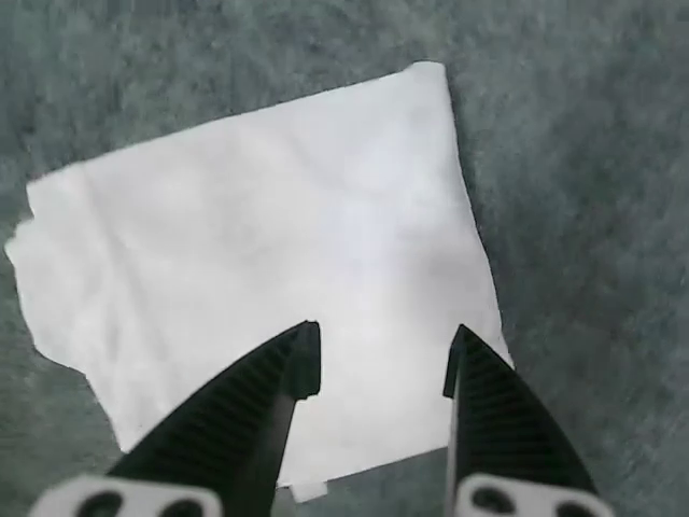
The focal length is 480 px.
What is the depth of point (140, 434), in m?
0.216
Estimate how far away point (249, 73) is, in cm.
19.4
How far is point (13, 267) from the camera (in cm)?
19.6
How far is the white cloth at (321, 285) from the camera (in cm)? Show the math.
Actual span ≈ 18.9 cm
Edges: (57, 361), (479, 241)
Apparent span = √((479 − 57)² + (361 − 241)²) = 439 px
Distance = focal length × actual span ÷ apparent span = 480 × 18.9 ÷ 439 = 20.7 cm
